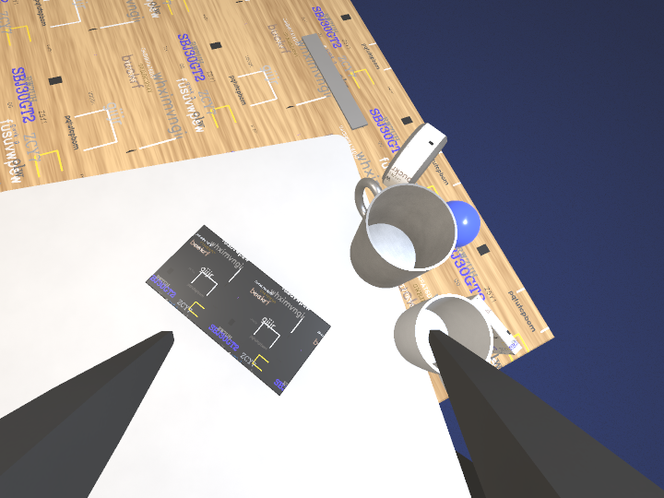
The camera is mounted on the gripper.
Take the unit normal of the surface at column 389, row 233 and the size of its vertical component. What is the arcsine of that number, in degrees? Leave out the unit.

90

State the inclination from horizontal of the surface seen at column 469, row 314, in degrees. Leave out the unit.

89

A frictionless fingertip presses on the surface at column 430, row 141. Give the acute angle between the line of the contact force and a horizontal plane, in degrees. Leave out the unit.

89

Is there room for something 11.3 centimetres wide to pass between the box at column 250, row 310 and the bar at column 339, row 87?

Yes

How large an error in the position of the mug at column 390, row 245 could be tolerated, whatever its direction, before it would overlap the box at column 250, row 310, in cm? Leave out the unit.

7.0

